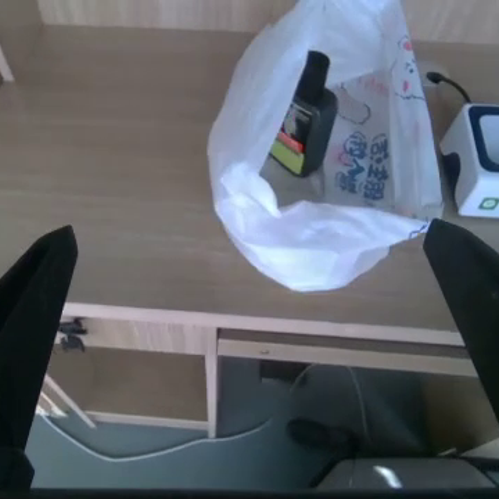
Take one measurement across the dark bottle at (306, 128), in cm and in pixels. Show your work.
Actual size: about 10.9 cm
Edge pixels: (290, 171), (326, 78)
Size in the image = sqrt((326 - 290)^2 + (171 - 78)^2) = 100 px
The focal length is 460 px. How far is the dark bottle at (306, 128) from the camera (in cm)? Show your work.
Distance from the camera = focal length * actual size / size in the image = 460 * 10.9 / 100 = 50.1 cm
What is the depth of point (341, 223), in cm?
39.9
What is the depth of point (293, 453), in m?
1.028
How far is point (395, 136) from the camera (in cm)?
49.5
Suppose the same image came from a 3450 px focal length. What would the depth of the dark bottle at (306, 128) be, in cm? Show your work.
Distance from the camera = focal length * actual size / size in the image = 3450 * 10.9 / 100 = 376.1 cm
